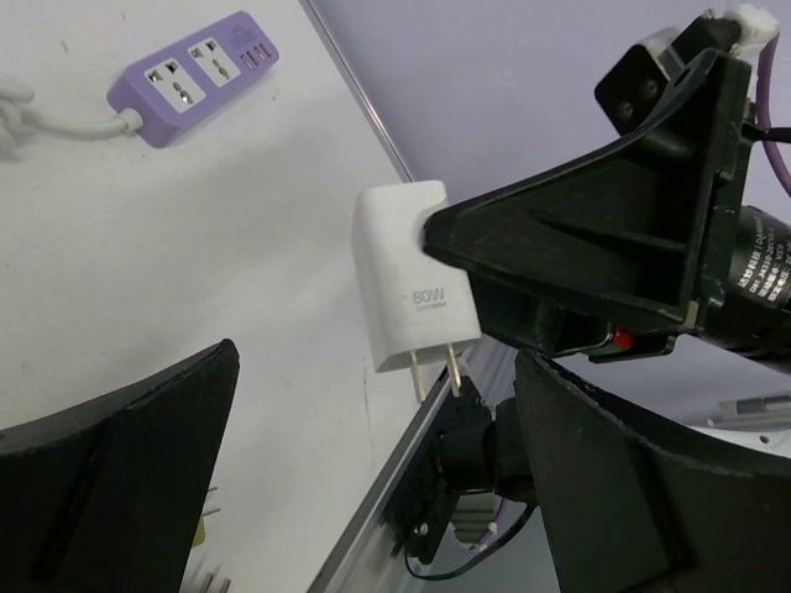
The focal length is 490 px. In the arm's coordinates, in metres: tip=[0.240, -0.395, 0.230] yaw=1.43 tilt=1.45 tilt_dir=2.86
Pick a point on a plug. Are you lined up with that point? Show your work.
Plug: at (414, 278)
Going straight down, the gripper lands at: (374, 357)
Offset right in the picture: about 0.002 m
Offset up in the picture: about 0.022 m
Picture right, in the arm's axes = (cos(yaw), sin(yaw)) = (cos(1.43), sin(1.43)) = (0.140, 0.990)
Picture up, in the arm's axes = (-sin(yaw), cos(yaw)) = (-0.990, 0.140)
Move = offset right * picture right + offset up * picture up = 0.002 * (0.140, 0.990) + 0.022 * (-0.990, 0.140) = (-0.021, 0.005) m
Goal = tip + move = (0.240, -0.395) + (-0.021, 0.005) = (0.219, -0.390) m
Length of the move = sqrt((-0.021)^2 + 0.005^2) = 0.022 m
Lined up (within 0.02 m)? 0.022 >= 0.02, so no
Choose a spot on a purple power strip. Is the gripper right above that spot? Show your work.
Purple power strip: at (199, 77)
Going straight down, the gripper lands at: (374, 357)
Offset right in the picture: about -0.025 m
Offset up in the picture: about 0.263 m
Picture right, in the arm's axes = (cos(yaw), sin(yaw)) = (cos(1.43), sin(1.43)) = (0.140, 0.990)
Picture up, in the arm's axes = (-sin(yaw), cos(yaw)) = (-0.990, 0.140)
Move = offset right * picture right + offset up * picture up = -0.025 * (0.140, 0.990) + 0.263 * (-0.990, 0.140) = (-0.264, 0.012) m
Goal = tip + move = (0.240, -0.395) + (-0.264, 0.012) = (-0.024, -0.383) m
Length of the move = sqrt((-0.264)^2 + 0.012^2) = 0.264 m
Lined up (within 0.02 m)? 0.264 >= 0.02, so no
